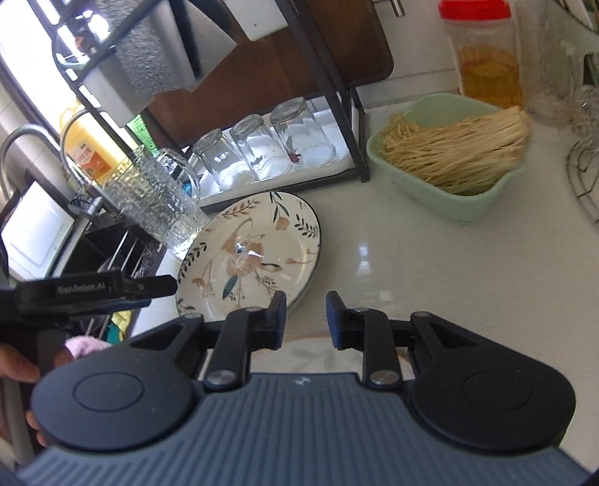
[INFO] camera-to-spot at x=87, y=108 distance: 0.264 meters
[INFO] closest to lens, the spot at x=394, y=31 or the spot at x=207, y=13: The spot at x=207, y=13
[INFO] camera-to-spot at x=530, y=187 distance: 0.212 meters
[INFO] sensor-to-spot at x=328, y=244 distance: 0.286 meters
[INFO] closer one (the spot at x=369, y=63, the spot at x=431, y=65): The spot at x=369, y=63
